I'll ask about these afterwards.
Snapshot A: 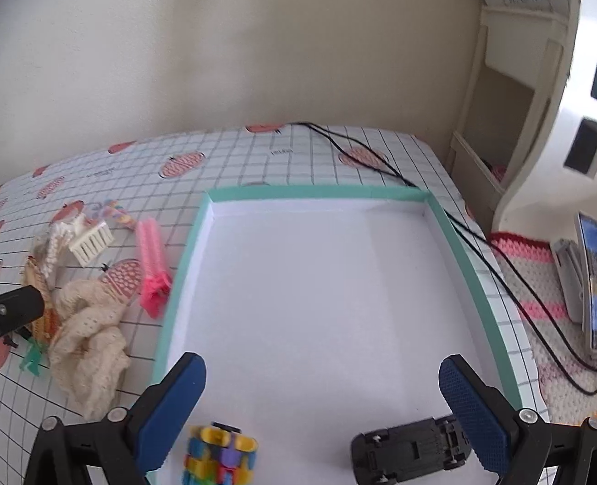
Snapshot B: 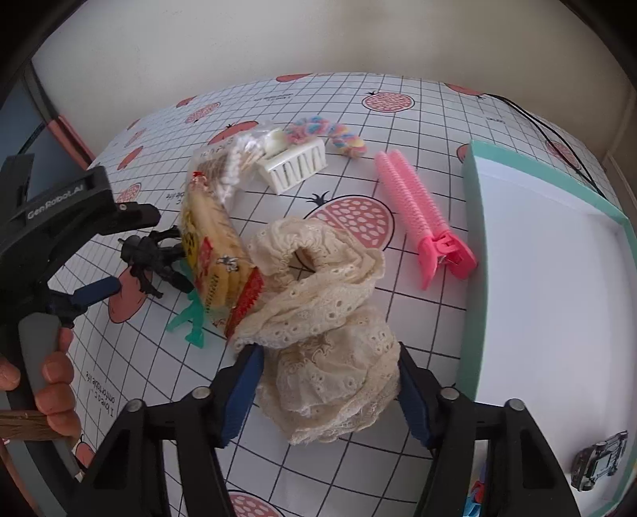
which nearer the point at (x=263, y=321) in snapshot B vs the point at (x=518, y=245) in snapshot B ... The point at (x=263, y=321) in snapshot B
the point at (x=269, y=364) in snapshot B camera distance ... 4.4 inches
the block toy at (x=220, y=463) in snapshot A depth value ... 4.0 inches
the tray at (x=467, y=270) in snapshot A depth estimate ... 8.1 inches
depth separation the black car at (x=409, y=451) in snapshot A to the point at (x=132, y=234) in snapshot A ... 6.5 inches
